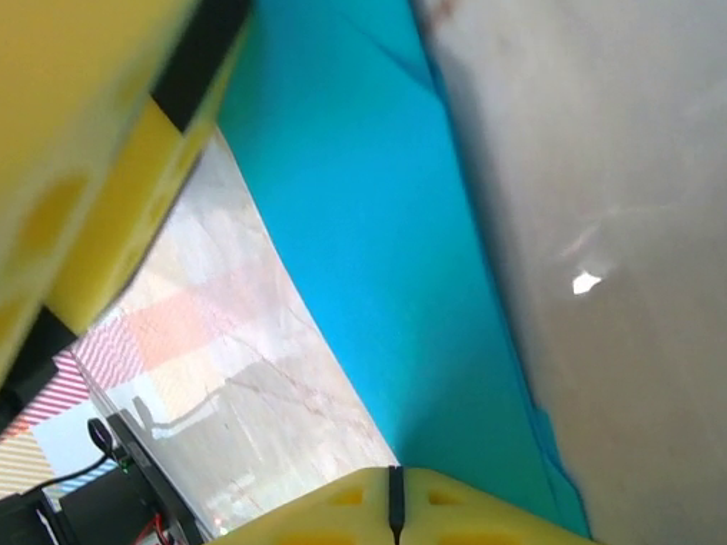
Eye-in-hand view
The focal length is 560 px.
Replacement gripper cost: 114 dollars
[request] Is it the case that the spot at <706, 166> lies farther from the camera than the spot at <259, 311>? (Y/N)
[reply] N
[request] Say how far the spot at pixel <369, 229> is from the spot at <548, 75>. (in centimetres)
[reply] 3.4 cm
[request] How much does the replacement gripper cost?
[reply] 114 dollars
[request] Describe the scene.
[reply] Yellow gripper parts with black bands frame a bright blue, flat piece of material lying on a glossy, pale surface. At the lower left there is a colourful patchwork pattern, along with black equipment and a dark cable.
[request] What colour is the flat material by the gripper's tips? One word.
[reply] Blue
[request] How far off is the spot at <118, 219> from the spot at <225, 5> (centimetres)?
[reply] 3.5 cm
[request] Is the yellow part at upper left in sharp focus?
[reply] No, it's blurry
